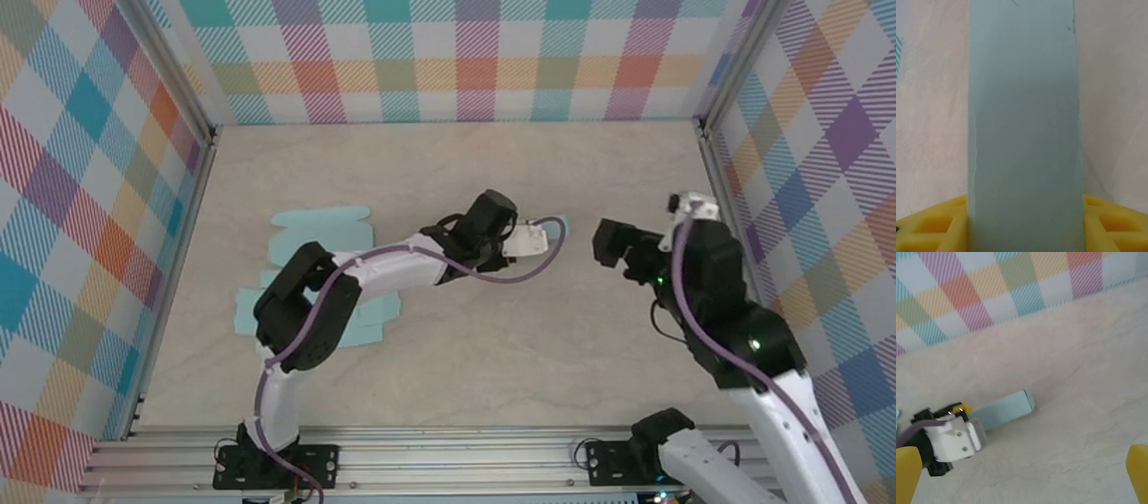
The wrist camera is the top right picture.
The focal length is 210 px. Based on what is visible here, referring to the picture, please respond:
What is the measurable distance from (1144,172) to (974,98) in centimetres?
11.8

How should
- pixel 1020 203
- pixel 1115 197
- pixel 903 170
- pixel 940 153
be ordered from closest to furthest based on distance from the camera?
pixel 1020 203
pixel 1115 197
pixel 940 153
pixel 903 170

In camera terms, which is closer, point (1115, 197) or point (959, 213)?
point (959, 213)

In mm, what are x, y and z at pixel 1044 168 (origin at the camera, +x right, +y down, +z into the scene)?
(7, 14, 68)

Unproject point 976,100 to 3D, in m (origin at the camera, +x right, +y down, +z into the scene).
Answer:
(-0.016, -0.009, 0.071)

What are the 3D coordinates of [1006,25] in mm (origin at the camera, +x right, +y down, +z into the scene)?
(-5, -36, 73)

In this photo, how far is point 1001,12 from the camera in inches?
2.89

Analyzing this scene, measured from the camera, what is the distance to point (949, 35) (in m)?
0.28

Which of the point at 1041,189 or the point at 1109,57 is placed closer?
the point at 1041,189

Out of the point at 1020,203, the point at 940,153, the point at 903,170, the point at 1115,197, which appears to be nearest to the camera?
the point at 1020,203

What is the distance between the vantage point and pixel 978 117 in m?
0.07

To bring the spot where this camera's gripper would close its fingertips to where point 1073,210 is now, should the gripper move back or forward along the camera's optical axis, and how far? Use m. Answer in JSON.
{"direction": "back", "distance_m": 0.026}

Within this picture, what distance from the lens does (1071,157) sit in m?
0.07

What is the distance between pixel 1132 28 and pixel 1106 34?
17mm

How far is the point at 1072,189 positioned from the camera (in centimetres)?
6.7

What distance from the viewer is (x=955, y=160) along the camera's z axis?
0.25 m

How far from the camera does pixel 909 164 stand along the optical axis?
31.8cm

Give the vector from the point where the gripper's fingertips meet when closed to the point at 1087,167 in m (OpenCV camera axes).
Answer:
(0.047, -0.005, 0.059)

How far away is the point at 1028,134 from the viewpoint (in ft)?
0.23

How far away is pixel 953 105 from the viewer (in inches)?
10.28

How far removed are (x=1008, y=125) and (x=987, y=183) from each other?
2.0 cm

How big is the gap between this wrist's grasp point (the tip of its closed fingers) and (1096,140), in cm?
8.2

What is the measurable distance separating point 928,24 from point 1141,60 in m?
0.32

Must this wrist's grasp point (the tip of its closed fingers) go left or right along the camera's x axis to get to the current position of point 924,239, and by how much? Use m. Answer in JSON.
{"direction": "left", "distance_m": 0.029}

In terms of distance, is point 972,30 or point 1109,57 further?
point 1109,57

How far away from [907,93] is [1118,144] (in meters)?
0.33

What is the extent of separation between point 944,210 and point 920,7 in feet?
1.25
